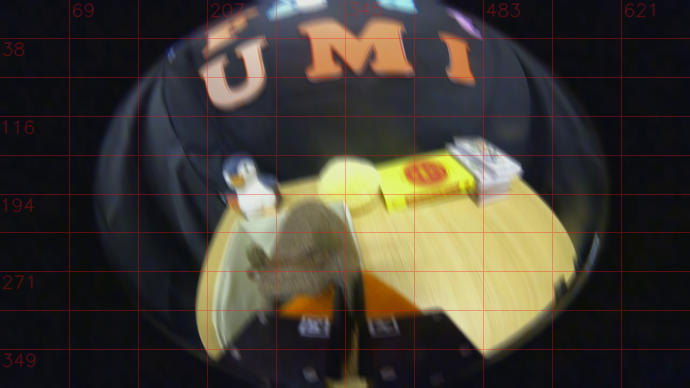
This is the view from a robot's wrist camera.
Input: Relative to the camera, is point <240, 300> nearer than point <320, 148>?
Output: Yep.
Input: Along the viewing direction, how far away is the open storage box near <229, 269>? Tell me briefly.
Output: Maybe 18.4 cm.
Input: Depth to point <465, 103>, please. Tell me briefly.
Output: About 51.1 cm.
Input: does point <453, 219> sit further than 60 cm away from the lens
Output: Nope.
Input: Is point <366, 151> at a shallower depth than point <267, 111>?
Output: Nope.
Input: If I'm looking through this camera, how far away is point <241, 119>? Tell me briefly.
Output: Close to 50.3 cm.
